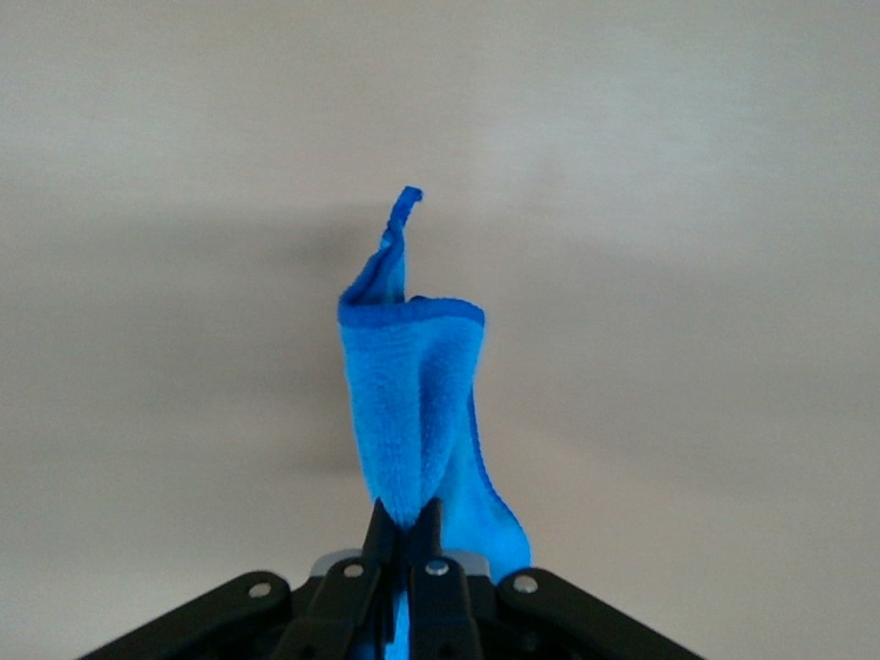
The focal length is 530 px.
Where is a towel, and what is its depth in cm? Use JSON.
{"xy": [410, 349], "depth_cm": 14.5}
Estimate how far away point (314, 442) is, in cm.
40.0
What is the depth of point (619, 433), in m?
0.379
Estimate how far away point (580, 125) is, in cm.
32.7
